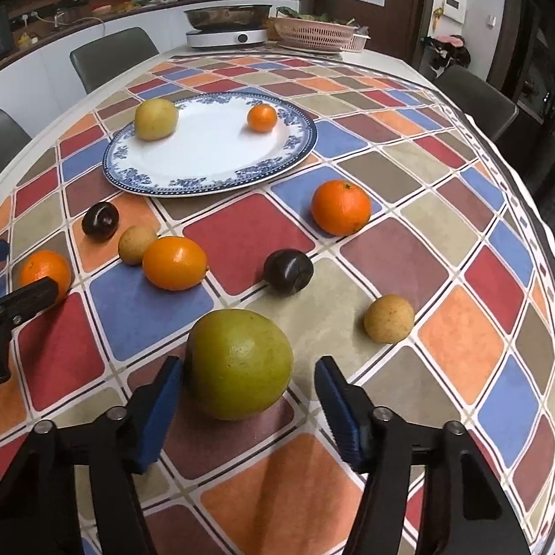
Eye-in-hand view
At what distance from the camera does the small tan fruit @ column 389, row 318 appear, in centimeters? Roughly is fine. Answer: About 12 cm
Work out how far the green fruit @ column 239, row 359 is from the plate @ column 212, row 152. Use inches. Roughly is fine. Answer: About 8 in
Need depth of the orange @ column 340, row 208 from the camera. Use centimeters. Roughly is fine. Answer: About 15 cm
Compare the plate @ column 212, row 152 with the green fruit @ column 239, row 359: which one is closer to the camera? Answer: The green fruit
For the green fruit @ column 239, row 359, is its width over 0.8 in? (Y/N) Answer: Y
